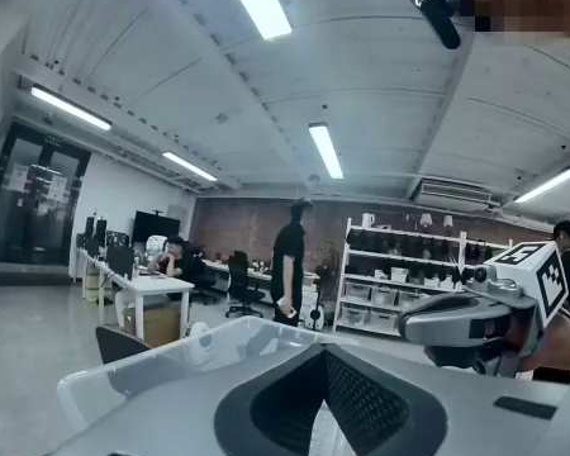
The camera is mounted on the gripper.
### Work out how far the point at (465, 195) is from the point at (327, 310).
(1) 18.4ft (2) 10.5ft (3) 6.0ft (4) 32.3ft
2

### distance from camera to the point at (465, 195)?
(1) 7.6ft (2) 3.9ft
1

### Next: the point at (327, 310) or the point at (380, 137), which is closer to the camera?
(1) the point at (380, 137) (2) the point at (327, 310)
1

